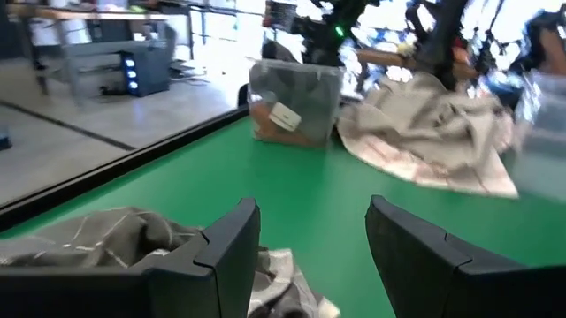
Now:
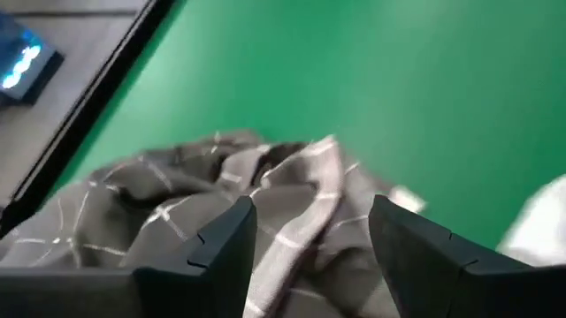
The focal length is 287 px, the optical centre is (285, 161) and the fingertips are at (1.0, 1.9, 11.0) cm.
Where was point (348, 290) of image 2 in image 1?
out of view
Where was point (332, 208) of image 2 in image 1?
[284, 287]
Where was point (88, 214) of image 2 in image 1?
[122, 229]
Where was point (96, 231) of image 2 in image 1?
[119, 243]
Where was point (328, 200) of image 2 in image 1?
[282, 283]
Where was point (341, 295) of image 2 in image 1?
out of view
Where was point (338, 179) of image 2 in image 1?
[291, 273]
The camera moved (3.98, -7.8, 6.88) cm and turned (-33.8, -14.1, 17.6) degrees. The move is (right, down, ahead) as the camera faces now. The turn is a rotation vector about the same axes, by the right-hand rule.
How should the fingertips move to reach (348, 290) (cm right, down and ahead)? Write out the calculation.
Match in image 1: out of view, so can't triangulate
Estimated depth ≈ 14.9 cm
Right of the camera = (x - centre x) × depth / focal length = (348 - 285) × 14.9 / 287 = 3.3 cm
Down from the camera = (y - centre y) × depth / focal length = (290 - 161) × 14.9 / 287 = 6.7 cm
Offset = (right, down, depth) - fingertips = (3.3, 6.7, 14.9) - (1.0, 1.9, 11.0) = (2.3, 4.8, 3.9) cm
Between the fingers? no
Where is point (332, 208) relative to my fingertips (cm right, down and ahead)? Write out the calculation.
Match in image 1: (284, 287)
Lens distortion: small
Without the rotation = (284, 287) rotated by (33.8, 14.1, -17.6) degrees = (366, 96)
Shift in y = 96 - 208 = -112 px
Pixels from centre = 96 - 161 = -65 px
Depth = (focal length × move down - pixels from centre × move ahead) / shift = (287 × (-7.8) - (-65) × 6.88) / (-112) = (-2238.6 - (-447.2)) / (-112) = -1791.4 / (-112) = 16.0 cm
Right of the camera = (x - centre x) × depth / focal length = (332 - 285) × 16.0 / 287 = 2.6 cm
Down from the camera = (y - centre y) × depth / focal length = (208 - 161) × 16.0 / 287 = 2.6 cm
Offset = (right, down, depth) - fingertips = (2.6, 2.6, 16.0) - (1.0, 1.9, 11.0) = (1.6, 0.7, 5.0) cm
Between the fingers? no
